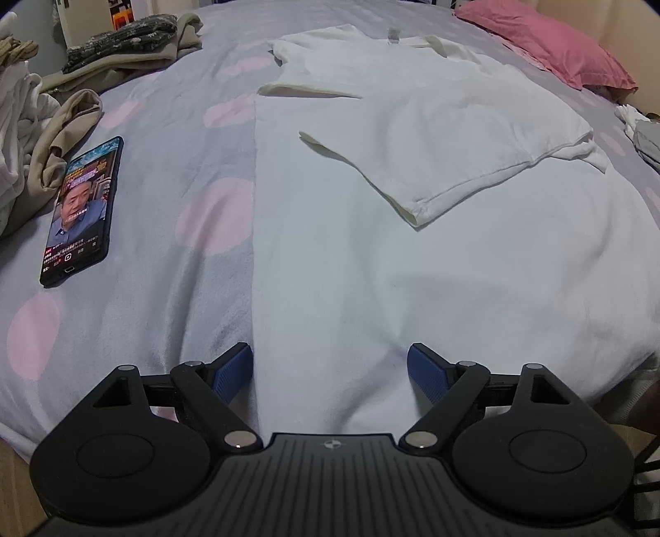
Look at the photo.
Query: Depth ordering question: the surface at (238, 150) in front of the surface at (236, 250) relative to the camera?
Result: No
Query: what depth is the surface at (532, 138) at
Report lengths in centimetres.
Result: 27
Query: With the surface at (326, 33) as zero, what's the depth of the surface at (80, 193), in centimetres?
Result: -20
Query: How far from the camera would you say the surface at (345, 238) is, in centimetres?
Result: 18
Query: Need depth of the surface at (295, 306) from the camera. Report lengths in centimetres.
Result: 16
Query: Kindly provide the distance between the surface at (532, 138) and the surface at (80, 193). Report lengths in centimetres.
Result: 47
